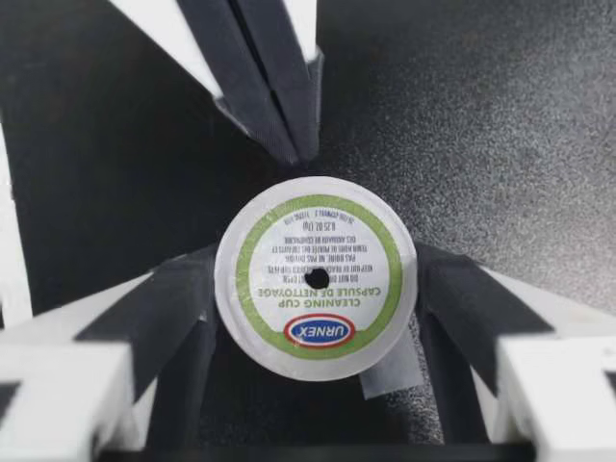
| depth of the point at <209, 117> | 7.7in |
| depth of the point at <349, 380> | 7.2in |
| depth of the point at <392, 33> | 7.9in |
